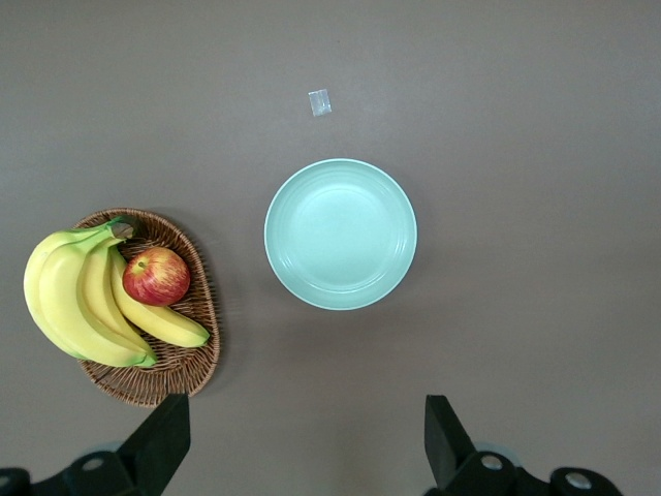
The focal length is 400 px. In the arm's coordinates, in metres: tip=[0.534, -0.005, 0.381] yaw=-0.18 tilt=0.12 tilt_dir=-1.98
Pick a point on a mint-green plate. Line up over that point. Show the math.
Mint-green plate: pixel (341, 231)
Spot straight below the gripper: (333, 241)
Offset right in the picture ≈ 0.010 m
Offset up in the picture ≈ 0.012 m
Picture right, in the arm's axes = (cos(yaw), sin(yaw)) = (cos(-0.18), sin(-0.18)) = (0.984, -0.179)
Picture up, in the arm's axes = (-sin(yaw), cos(yaw)) = (0.179, 0.984)
Move = offset right × picture right + offset up × picture up = 0.010 × (0.984, -0.179) + 0.012 × (0.179, 0.984) = (0.012, 0.010) m
Target = tip + move = (0.534, -0.005) + (0.012, 0.010) = (0.546, 0.005) m
Distance to move = √(0.012² + 0.010²) = 0.016 m
Lined up already (within 0.02 m)? 0.016 < 0.02, so yes
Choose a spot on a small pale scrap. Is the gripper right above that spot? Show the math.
Small pale scrap: pixel (320, 102)
Spot straight below the gripper: (333, 241)
Offset right in the picture ≈ -0.014 m
Offset up in the picture ≈ 0.177 m
Picture right, in the arm's axes = (cos(yaw), sin(yaw)) = (cos(-0.18), sin(-0.18)) = (0.984, -0.179)
Picture up, in the arm's axes = (-sin(yaw), cos(yaw)) = (0.179, 0.984)
Move = offset right × picture right + offset up × picture up = -0.014 × (0.984, -0.179) + 0.177 × (0.179, 0.984) = (0.018, 0.177) m
Target = tip + move = (0.534, -0.005) + (0.018, 0.177) = (0.552, 0.172) m
Distance to move = √(0.018² + 0.177²) = 0.178 m
Lined up (within 0.02 m)? 0.178 ≥ 0.02, so no
